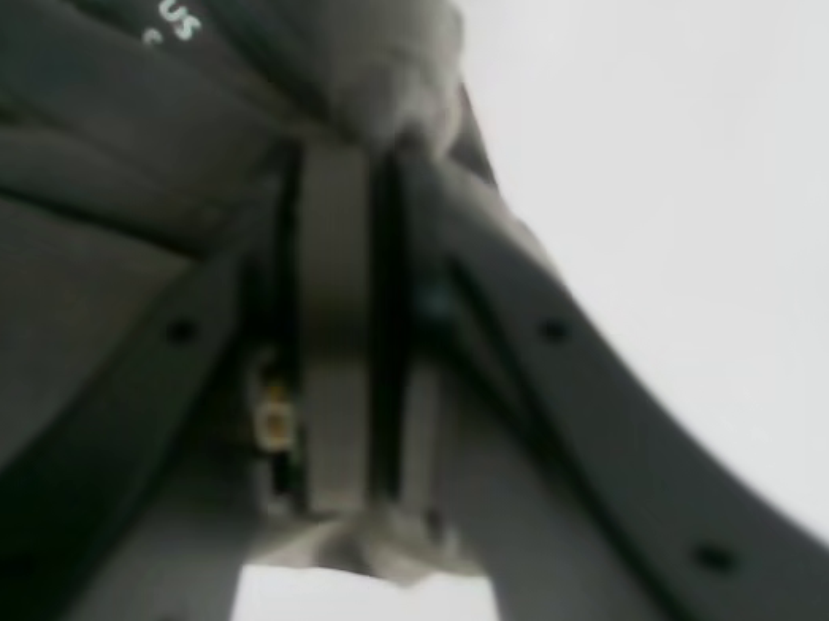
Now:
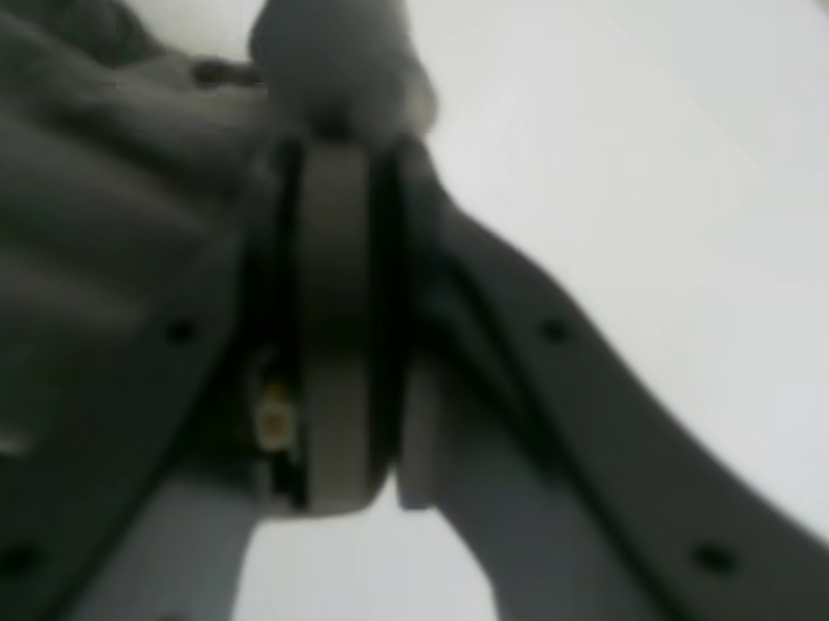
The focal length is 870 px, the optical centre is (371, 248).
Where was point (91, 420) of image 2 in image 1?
on the gripper
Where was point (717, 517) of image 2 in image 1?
on the gripper
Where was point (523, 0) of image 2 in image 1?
out of view
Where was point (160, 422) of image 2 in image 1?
on the gripper
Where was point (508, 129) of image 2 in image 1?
out of view
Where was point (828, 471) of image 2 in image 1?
out of view
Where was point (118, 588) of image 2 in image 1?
on the gripper
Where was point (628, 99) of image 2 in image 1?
out of view
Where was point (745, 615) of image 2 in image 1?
on the gripper
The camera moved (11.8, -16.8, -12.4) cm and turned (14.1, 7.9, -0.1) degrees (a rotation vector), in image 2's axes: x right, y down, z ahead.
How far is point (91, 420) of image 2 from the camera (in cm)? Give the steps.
Same point in image 1: it moves with the camera, so can't triangulate
Estimated depth: about 7.4 cm
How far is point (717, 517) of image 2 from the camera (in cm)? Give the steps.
Same point in image 1: it moves with the camera, so can't triangulate
Estimated depth: about 6.3 cm
